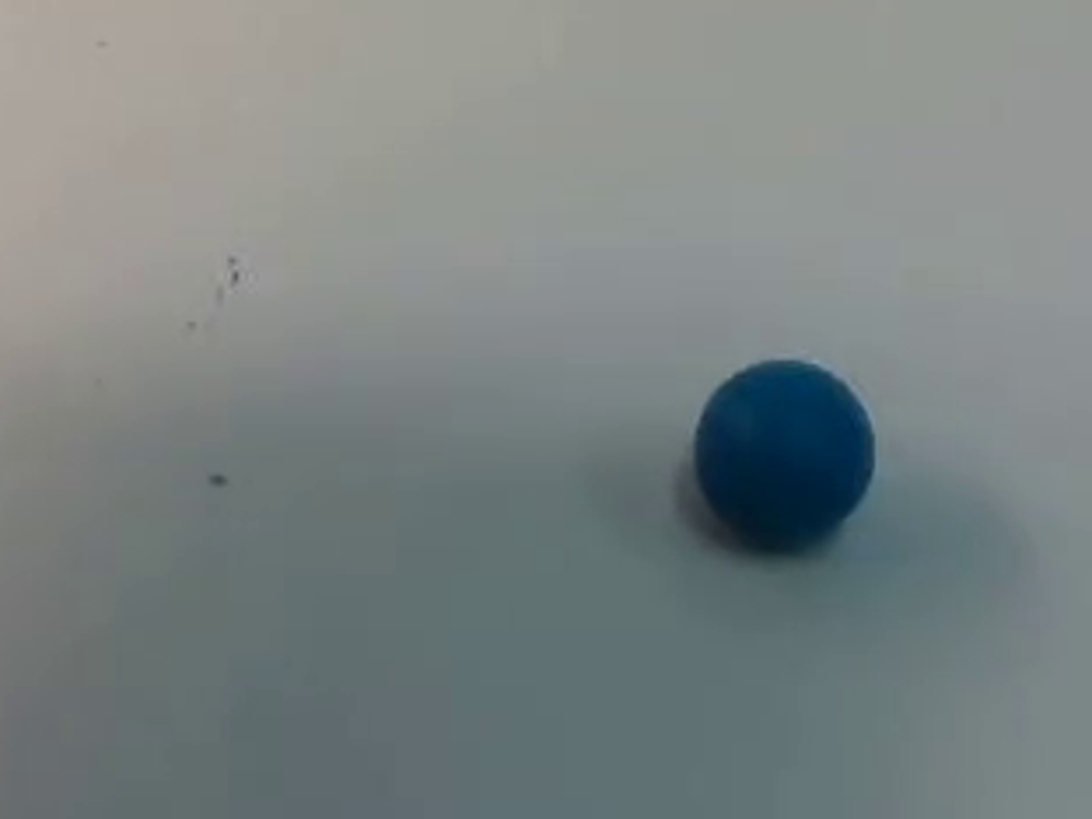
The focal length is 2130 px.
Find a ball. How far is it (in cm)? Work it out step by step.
Pixel: (782, 460)
Opposite edges: (784, 358), (784, 554)
Size in the image = 554 - 358 = 196 px
Physical size ≈ 4.6 cm
Depth = focal length * physical size / size in the image = 2130 * 4.6 / 196 = 50.0 cm
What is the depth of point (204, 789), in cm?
45.7
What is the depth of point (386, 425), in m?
0.524
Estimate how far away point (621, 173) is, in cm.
58.7
